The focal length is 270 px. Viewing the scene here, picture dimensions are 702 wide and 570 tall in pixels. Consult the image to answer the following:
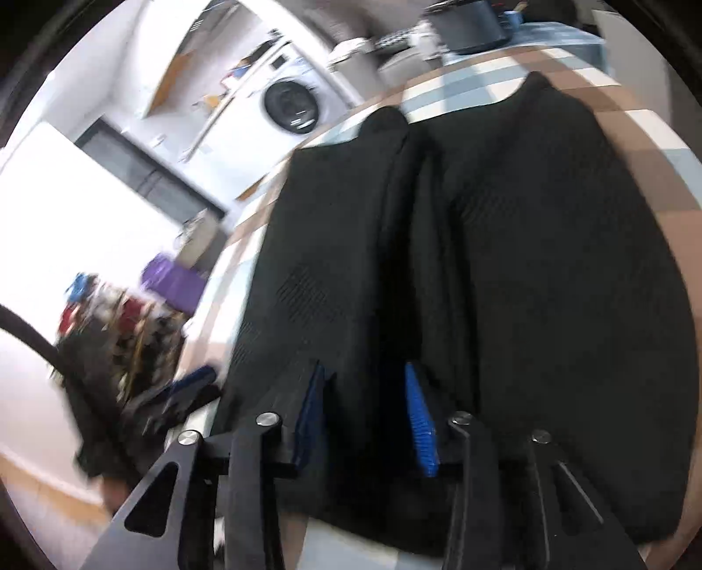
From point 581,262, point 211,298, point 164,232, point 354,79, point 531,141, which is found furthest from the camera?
point 164,232

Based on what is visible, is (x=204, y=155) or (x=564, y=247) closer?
(x=564, y=247)

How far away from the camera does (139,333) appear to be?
1.331 m

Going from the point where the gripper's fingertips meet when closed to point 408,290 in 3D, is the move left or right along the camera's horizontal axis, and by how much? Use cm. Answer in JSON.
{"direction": "right", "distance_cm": 2.4}

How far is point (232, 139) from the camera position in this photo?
2263 mm

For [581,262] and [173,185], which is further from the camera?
[173,185]

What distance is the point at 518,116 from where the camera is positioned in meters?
0.150

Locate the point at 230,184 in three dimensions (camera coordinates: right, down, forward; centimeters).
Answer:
(-167.9, -152.5, 296.4)

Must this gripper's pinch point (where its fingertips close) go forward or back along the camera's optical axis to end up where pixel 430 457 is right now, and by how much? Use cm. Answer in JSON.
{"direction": "back", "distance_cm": 6.2}

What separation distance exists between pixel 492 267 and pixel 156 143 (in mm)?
3989

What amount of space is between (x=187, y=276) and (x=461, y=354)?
1.919 meters

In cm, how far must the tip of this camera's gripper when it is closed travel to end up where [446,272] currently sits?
6.8

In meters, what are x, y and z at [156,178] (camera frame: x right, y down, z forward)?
(-2.560, -1.566, 2.399)

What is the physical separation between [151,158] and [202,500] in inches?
153.57

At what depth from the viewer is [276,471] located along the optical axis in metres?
0.062

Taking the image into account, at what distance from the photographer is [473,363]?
11.4cm

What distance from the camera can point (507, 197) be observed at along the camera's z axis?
5.42 inches

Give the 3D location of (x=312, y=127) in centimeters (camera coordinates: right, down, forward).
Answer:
(-40.5, -147.2, 189.7)

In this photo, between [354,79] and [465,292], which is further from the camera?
[354,79]

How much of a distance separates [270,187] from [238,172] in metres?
2.916

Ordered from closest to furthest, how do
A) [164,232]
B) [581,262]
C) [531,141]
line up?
[581,262]
[531,141]
[164,232]

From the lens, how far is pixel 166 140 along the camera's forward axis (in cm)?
234.6

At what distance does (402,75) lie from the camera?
3.926 ft

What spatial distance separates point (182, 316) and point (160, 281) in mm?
293

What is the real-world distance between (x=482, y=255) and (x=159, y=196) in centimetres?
371.1

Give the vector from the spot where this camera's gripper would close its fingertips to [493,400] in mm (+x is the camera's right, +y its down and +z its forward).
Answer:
(58, 7, -26)

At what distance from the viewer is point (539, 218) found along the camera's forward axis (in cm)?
12.2
